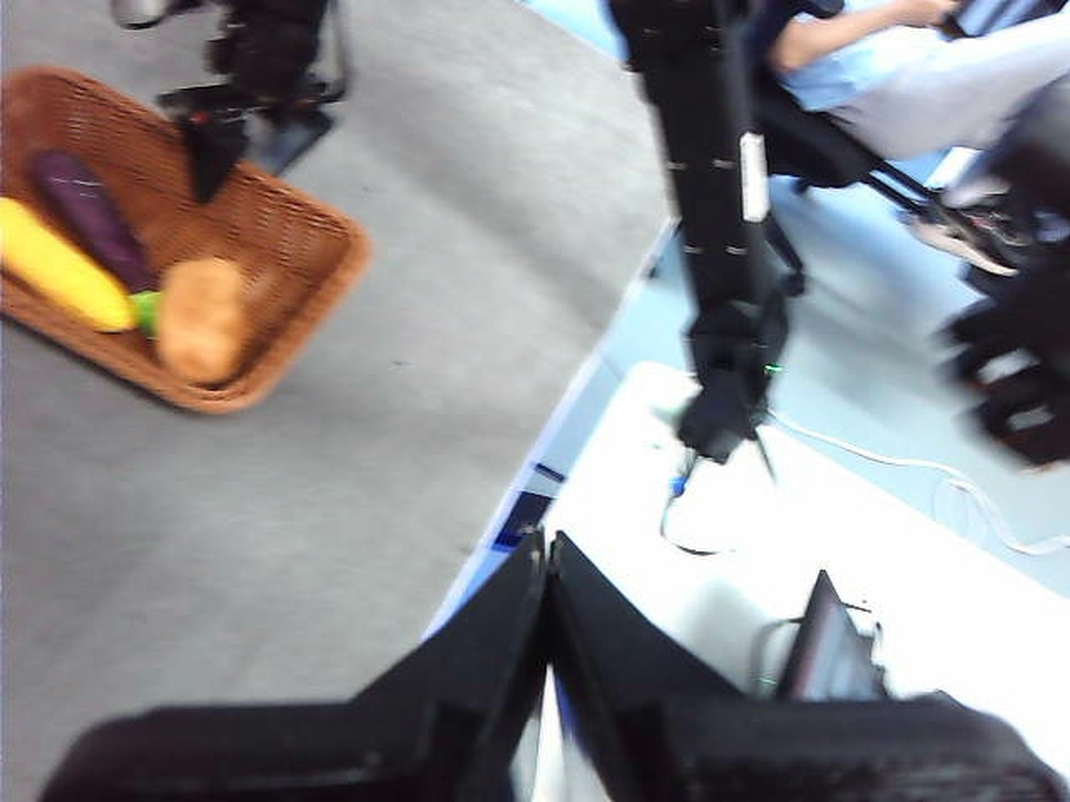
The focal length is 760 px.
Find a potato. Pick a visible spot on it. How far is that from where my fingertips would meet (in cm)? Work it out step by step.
Where the fingertips would meet: at (547, 555), depth ≈ 13.3 cm
Potato: at (203, 319), depth ≈ 51.3 cm
Ahead = object depth - fingertip depth = 51.3 - 13.3 = 38.0 cm
Right of the fingertips ≈ -23.1 cm
Down from the fingertips ≈ -8.2 cm
Straight-line distance = √(ahead² + right² + down²) = √(38.0² + (-23.1)² + (-8.2)²) = 45.2 cm
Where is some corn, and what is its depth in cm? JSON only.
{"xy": [62, 266], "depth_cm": 51.2}
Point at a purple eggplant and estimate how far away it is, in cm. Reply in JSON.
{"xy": [92, 216], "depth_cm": 55.1}
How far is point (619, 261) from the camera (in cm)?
74.1
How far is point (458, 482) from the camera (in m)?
0.571
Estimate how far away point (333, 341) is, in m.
0.601
